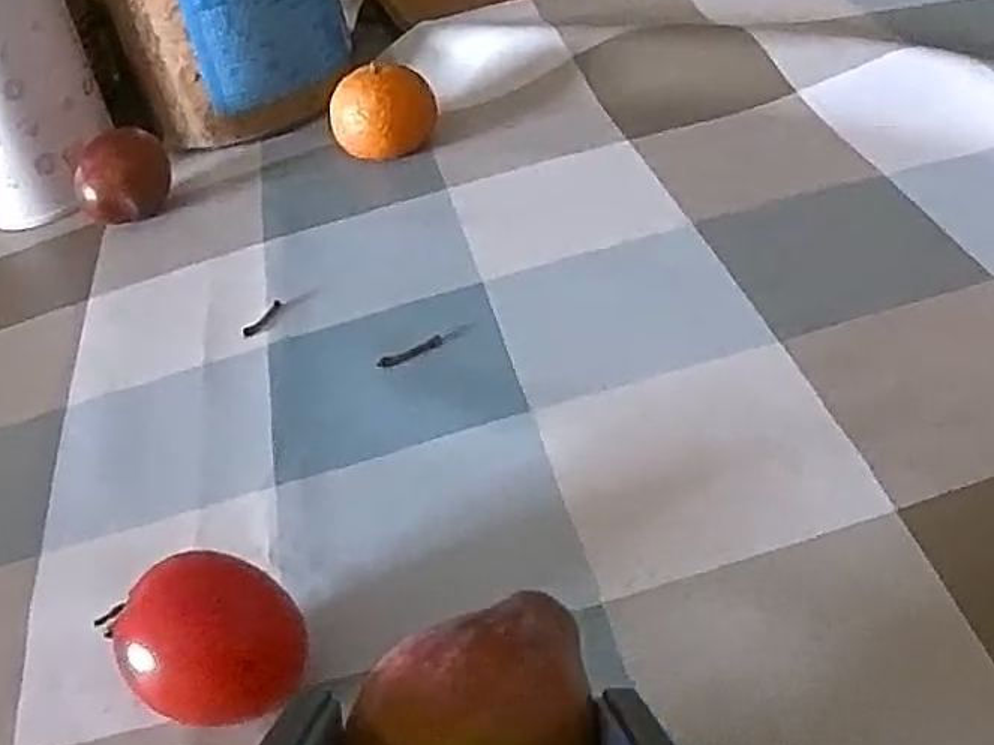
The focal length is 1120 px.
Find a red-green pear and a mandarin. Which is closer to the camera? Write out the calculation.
Red-green pear: at (465, 733), depth ≈ 12.7 cm
Mandarin: at (386, 113), depth ≈ 38.4 cm
Compare the depths: 12.7 < 38.4
Closer: red-green pear
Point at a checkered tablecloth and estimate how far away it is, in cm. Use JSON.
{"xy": [895, 359], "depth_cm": 25.5}
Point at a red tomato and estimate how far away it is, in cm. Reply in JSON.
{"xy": [212, 637], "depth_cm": 20.1}
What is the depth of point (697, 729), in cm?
19.1
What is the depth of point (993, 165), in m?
0.312
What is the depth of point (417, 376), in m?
0.292
